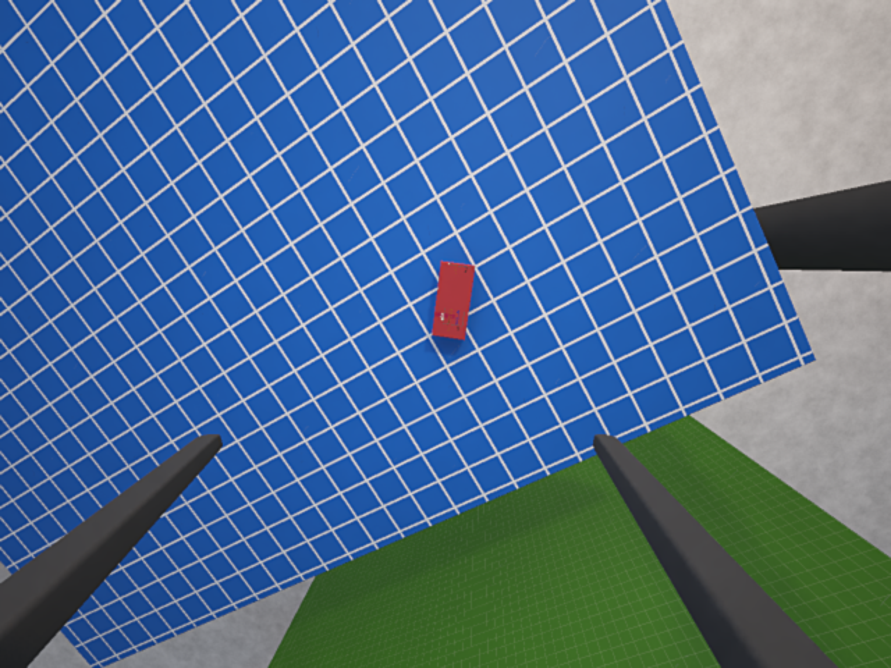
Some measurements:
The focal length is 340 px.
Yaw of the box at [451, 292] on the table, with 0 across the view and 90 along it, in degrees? 83
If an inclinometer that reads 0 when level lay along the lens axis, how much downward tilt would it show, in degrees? 77
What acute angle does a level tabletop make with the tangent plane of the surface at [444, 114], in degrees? 0
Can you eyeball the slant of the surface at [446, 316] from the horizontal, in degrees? 0
